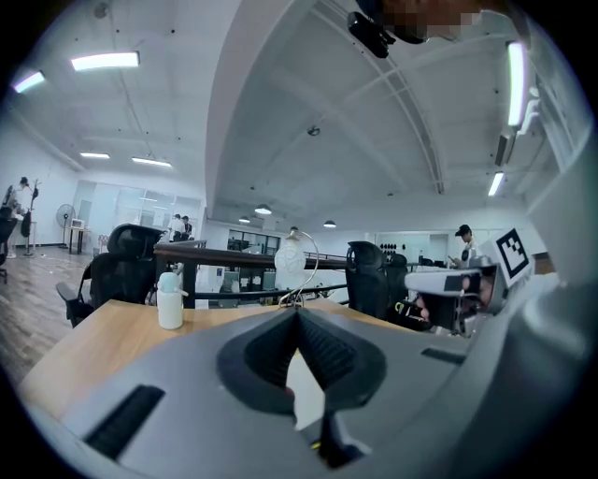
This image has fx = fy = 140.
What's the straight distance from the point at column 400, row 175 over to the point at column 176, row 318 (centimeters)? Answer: about 457.8 cm
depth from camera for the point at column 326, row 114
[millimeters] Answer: about 1894 mm
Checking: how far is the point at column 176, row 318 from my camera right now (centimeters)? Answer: about 33.9 cm
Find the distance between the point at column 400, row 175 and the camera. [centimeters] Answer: about 305.7 cm
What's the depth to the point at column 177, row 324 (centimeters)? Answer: about 34.2 cm
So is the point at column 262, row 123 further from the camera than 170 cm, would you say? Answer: yes
